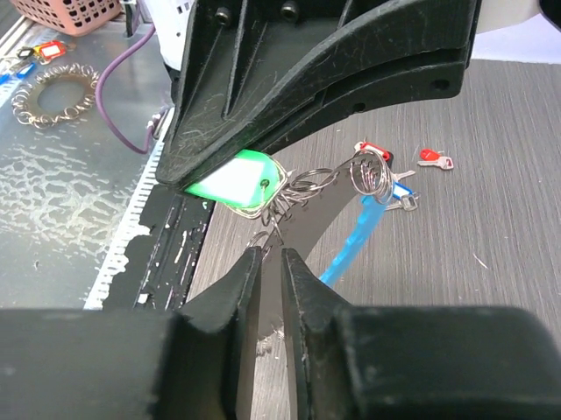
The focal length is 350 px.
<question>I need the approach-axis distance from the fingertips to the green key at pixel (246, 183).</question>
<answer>approximately 0.3 inches</answer>
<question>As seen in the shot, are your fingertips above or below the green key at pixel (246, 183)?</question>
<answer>below</answer>
